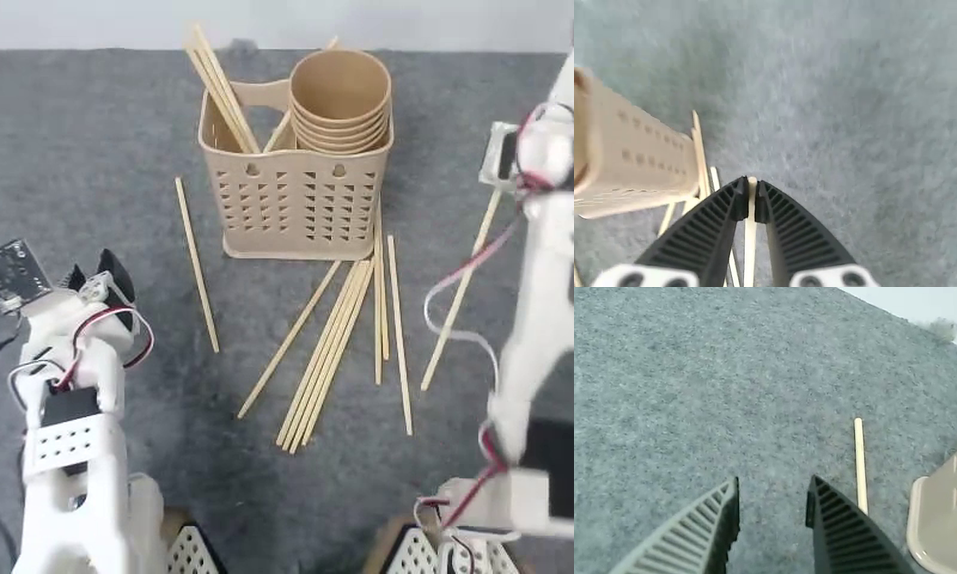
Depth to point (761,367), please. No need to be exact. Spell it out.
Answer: Eleven inches
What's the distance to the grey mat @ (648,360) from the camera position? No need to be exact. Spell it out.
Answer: Ten inches
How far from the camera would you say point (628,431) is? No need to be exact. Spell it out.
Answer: Nine inches
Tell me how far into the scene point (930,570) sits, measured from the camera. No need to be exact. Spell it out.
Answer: Eight inches
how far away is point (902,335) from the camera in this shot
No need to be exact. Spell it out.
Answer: Fifteen inches
